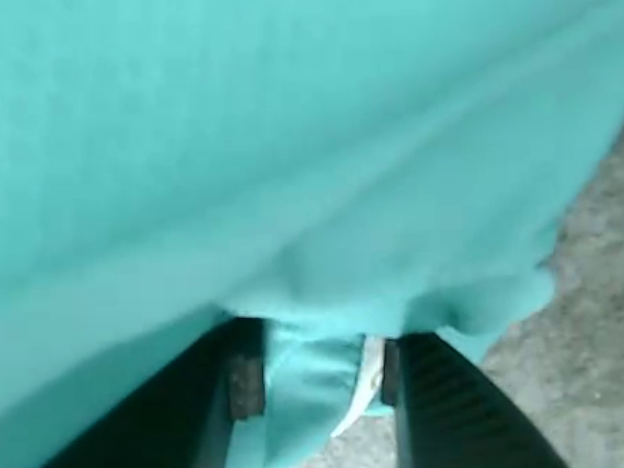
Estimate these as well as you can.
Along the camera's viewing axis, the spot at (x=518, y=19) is 3.5 inches out.
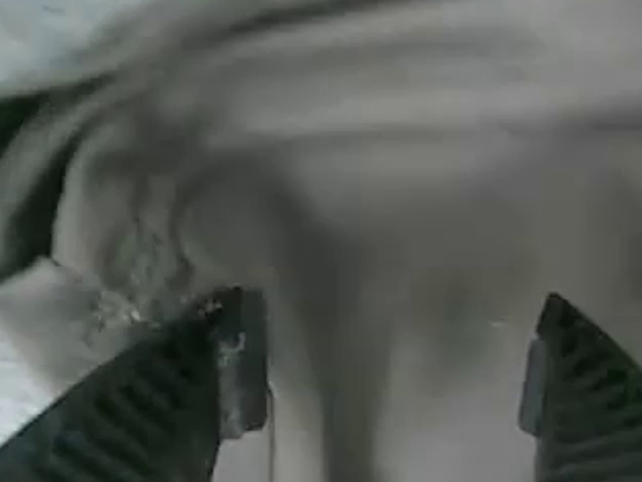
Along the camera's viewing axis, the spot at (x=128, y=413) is 4.1 inches out.
